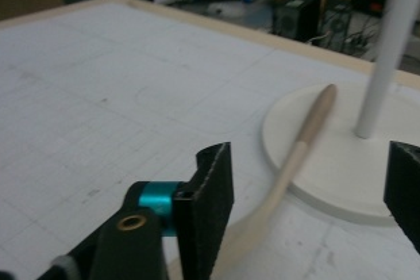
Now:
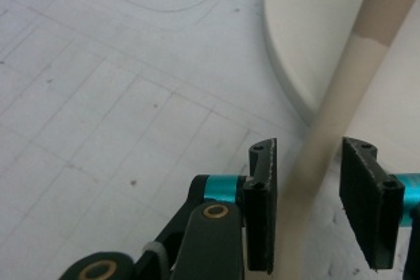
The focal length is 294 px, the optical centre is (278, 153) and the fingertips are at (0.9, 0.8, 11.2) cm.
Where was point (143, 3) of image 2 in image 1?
[204, 130]
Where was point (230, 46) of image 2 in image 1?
[244, 149]
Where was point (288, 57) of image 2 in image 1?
[271, 151]
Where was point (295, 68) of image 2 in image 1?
[275, 157]
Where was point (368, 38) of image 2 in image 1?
[301, 141]
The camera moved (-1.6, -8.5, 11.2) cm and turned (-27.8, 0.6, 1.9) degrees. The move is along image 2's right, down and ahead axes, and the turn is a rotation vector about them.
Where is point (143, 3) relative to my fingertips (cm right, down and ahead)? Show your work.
Match in image 1: (204, 130)
Lens distortion: small
With the camera's turn undone = (204, 130) rotated by (27.8, -0.6, -1.9) degrees = (184, -30)
Shift in x = 184 − 143 = 41 px
Pixels from centre = 184 − 278 = -94 px
Depth = (focal length × move right − pixels from centre × move ahead) ÷ shift = (294 × (-1.6) − (-94) × 11.2) ÷ 41 = (-470.4 − (-1052.8)) ÷ 41 = 582.4 ÷ 41 = 14.2 cm
Right of the camera = (x − centre x) × depth ÷ focal length = (143 − 278) × 14.2 ÷ 294 = -6.5 cm
Down from the camera = (y − centre y) × depth ÷ focal length = (3 − 153) × 14.2 ÷ 294 = -7.2 cm
From the fingertips = (right, down, depth) − fingertips = (-6.5, -7.2, 14.2) − (0.9, 0.8, 11.2) = (-7.4, -8.0, 3.0) cm
Is that point where the fingertips would close? no
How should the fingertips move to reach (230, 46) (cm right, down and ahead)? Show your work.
Match in image 1: (244, 149)
Lens distortion: small
With the camera's turn undone = (244, 149) rotated by (27.8, -0.6, -1.9) degrees = (233, -6)
Shift in y = -6 − 46 = -52 px
Pixels from centre = -6 − 153 = -159 px
Depth = (focal length × move down − pixels from centre × move ahead) ÷ shift = (294 × (-8.5) − (-159) × 11.2) ÷ (-52) = (-2499 − (-1780.8)) ÷ (-52) = -718.2 ÷ (-52) = 13.8 cm
Right of the camera = (x − centre x) × depth ÷ focal length = (230 − 278) × 13.8 ÷ 294 = -2.3 cm
Down from the camera = (y − centre y) × depth ÷ focal length = (46 − 153) × 13.8 ÷ 294 = -5.0 cm
From the fingertips = (right, down, depth) − fingertips = (-2.3, -5.0, 13.8) − (0.9, 0.8, 11.2) = (-3.2, -5.8, 2.6) cm
Is that point where the fingertips would close? no
